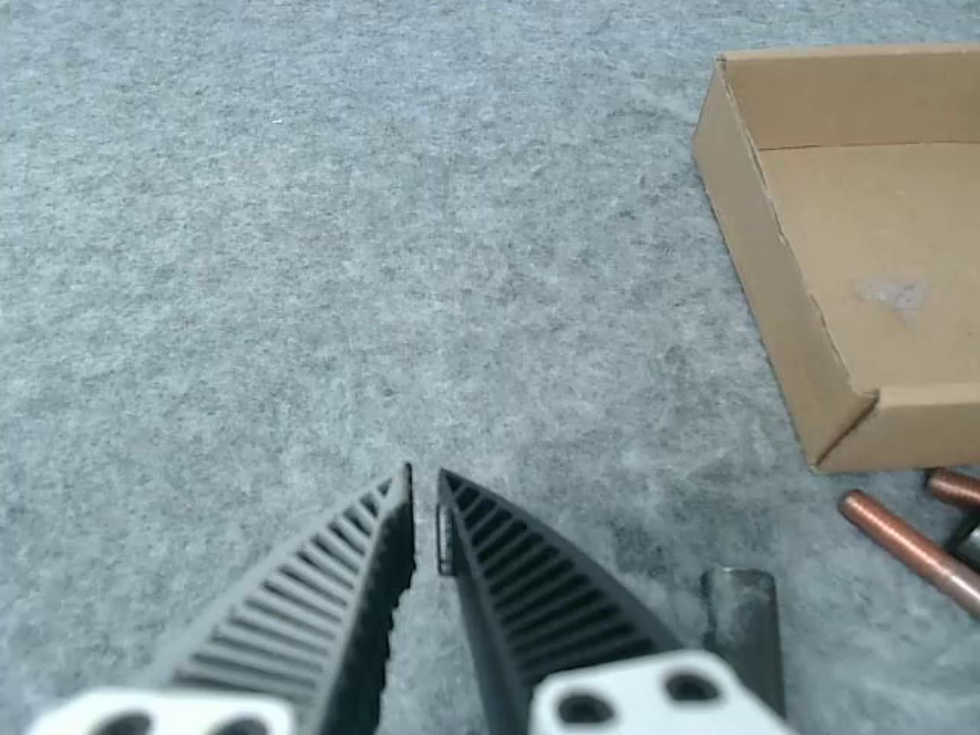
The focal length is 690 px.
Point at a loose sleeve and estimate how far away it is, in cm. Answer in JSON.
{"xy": [743, 611], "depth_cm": 17.3}
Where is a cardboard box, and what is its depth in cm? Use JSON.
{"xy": [761, 230], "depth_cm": 22.0}
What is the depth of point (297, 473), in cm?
19.8
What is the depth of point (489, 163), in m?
0.26
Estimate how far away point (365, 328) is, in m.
0.22
